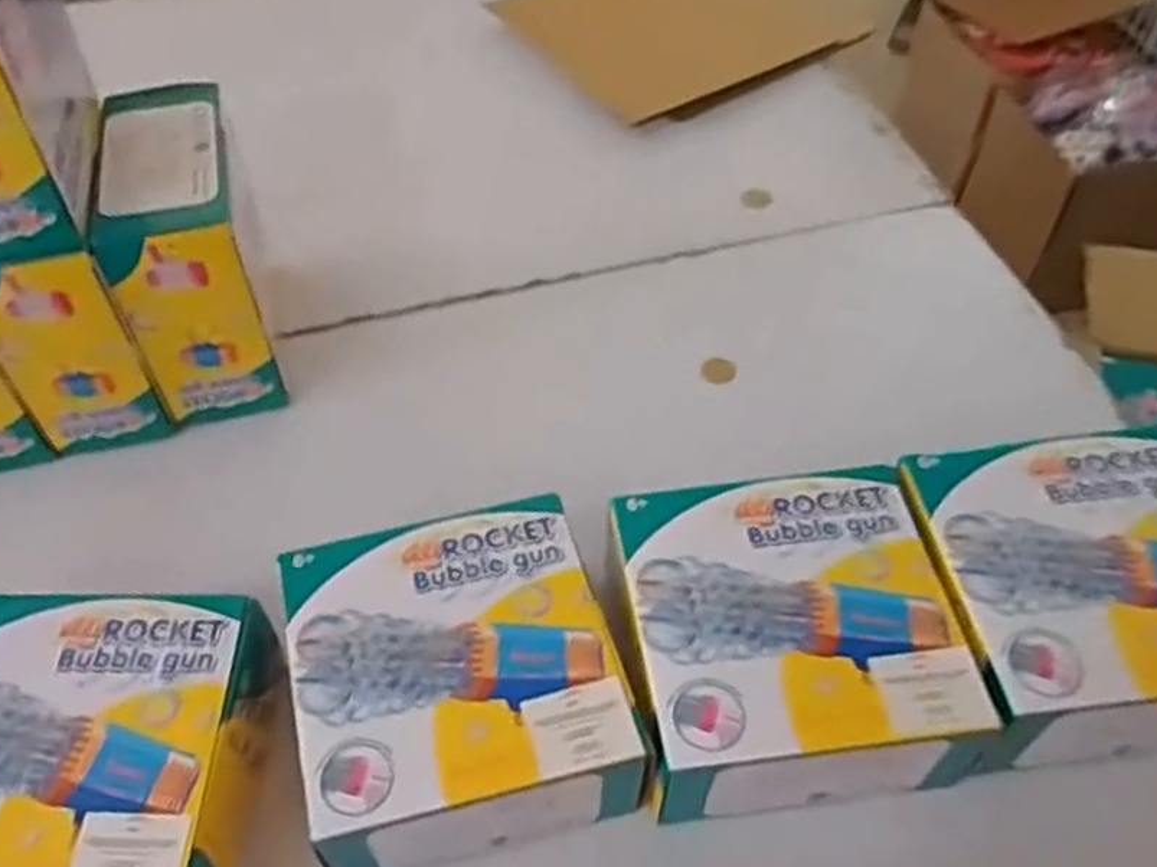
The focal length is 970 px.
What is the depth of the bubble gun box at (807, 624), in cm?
51.8
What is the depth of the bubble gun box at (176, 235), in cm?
67.1
